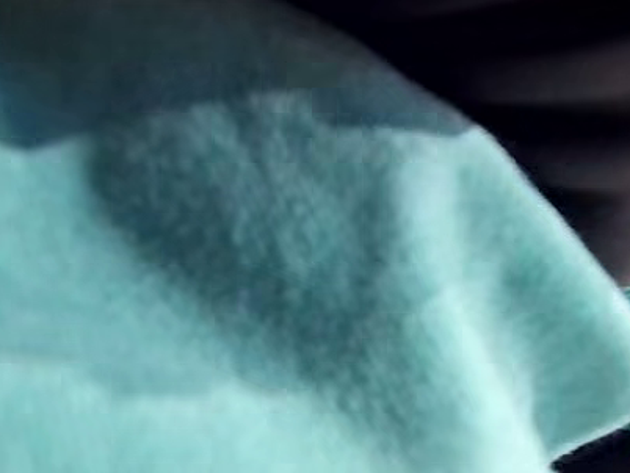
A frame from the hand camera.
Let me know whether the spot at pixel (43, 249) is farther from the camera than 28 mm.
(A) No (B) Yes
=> (B) Yes
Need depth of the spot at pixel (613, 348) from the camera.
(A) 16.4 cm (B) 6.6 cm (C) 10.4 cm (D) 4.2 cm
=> (B) 6.6 cm
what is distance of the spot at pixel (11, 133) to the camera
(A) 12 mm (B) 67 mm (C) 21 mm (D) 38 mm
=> (B) 67 mm
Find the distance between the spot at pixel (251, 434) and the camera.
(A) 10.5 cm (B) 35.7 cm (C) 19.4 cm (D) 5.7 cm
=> (D) 5.7 cm
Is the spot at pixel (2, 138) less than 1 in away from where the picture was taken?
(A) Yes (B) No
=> (B) No
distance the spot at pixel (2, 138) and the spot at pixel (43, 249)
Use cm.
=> 1.7 cm
